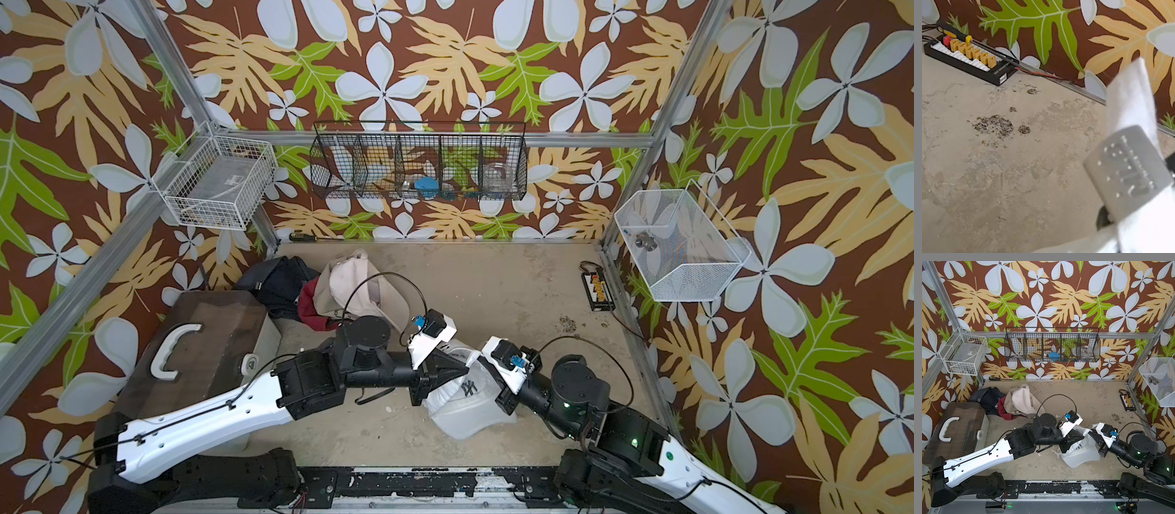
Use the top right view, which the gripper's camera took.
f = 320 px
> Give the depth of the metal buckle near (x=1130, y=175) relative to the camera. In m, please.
0.09
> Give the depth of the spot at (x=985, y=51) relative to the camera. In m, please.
0.68
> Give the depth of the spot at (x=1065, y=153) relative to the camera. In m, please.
0.55
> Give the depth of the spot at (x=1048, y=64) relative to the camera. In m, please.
0.77
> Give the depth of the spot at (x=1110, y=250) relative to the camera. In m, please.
0.08
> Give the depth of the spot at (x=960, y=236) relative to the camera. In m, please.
0.44
